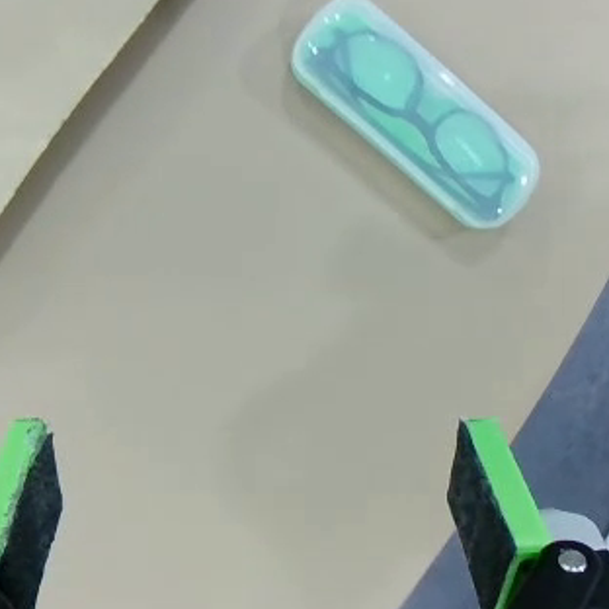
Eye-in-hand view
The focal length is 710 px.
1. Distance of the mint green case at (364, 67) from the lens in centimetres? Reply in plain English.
38.1 centimetres from the camera.
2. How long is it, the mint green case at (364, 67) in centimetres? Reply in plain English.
It's about 15.9 centimetres long.
